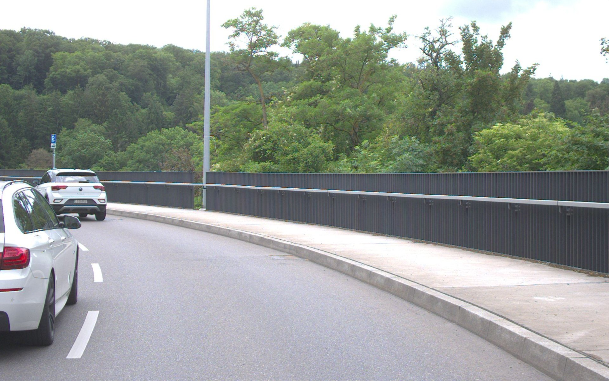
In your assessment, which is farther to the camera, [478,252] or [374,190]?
[374,190]

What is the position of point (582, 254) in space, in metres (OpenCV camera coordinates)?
(3.72, 0.89, 14.44)

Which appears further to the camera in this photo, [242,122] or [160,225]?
[242,122]

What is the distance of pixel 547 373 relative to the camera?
802 centimetres

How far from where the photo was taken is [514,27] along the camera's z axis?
26.8 metres

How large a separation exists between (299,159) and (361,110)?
278cm

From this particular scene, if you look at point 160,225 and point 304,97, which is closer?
point 160,225

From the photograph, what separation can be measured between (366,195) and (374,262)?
28.6 feet

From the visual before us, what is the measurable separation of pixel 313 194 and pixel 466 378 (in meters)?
20.2

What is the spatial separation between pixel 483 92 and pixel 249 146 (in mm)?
20949

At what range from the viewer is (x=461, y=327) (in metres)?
10.6

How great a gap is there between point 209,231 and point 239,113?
73.7ft

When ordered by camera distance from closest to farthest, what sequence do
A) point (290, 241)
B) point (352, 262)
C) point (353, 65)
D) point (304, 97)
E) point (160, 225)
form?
point (352, 262) → point (290, 241) → point (160, 225) → point (353, 65) → point (304, 97)

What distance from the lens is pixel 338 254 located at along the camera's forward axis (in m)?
17.8

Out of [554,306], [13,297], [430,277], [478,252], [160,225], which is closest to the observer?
[13,297]

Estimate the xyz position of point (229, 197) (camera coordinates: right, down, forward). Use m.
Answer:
(-2.38, 0.35, 35.44)

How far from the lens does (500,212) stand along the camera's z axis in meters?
17.6

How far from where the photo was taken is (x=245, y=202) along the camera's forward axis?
3391 cm

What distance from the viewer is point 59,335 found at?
1028 cm

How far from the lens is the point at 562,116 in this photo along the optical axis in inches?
939

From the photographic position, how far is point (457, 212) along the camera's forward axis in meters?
19.4

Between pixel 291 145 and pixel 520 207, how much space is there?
21.3m

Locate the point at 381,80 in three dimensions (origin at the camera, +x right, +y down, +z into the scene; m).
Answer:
(3.17, -4.27, 43.92)
